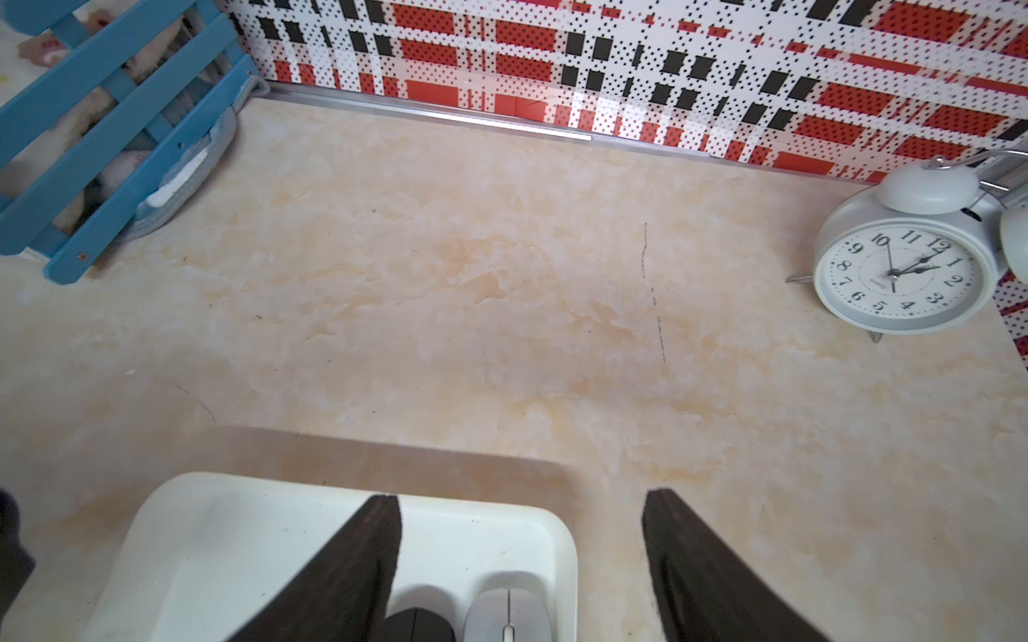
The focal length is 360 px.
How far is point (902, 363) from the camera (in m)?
0.34
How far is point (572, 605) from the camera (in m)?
0.21
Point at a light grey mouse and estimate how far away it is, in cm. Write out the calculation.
Position in the image: (508, 616)
Edges: (467, 615), (548, 615)
Apparent size = 548 - 467 = 81 px
True size ~ 5.1 cm
Distance = focal length * true size / apparent size = 360 * 5.1 / 81 = 22.7 cm
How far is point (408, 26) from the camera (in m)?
0.41
